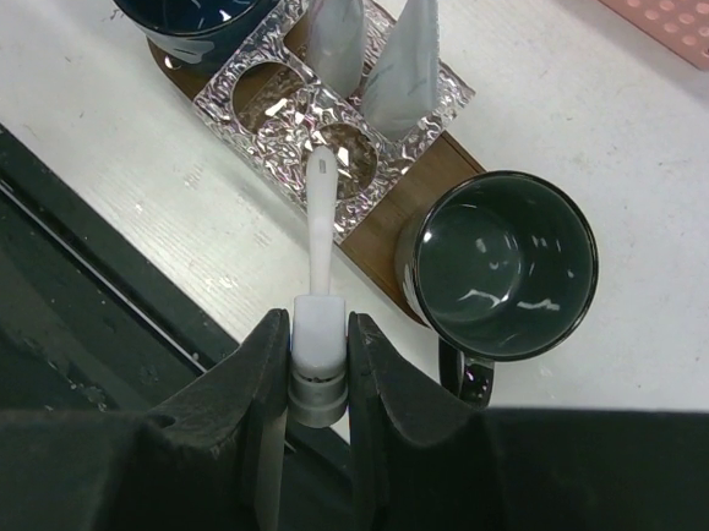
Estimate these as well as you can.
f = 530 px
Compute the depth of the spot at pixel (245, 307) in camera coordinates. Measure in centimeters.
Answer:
36.4 cm.
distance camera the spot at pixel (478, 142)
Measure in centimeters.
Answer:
36.8 cm.
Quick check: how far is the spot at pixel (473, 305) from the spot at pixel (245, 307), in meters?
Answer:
0.151 m.
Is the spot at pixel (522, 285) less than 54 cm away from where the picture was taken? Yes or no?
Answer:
Yes.
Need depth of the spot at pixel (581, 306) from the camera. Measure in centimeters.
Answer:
25.7 cm.
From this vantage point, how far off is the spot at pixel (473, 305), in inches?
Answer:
13.1 in.
